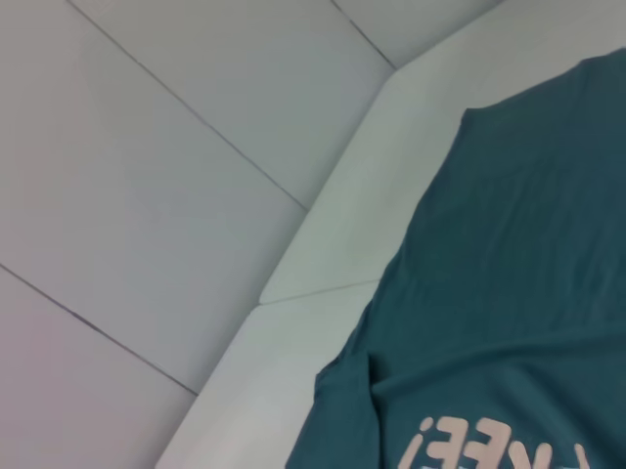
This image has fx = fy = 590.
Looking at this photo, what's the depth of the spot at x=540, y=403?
Roughly 40.9 cm.
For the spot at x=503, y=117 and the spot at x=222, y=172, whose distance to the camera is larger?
The spot at x=222, y=172.
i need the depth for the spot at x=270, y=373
Roughly 77.4 cm.
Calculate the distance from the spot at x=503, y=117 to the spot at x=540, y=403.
Roughly 42.6 cm.
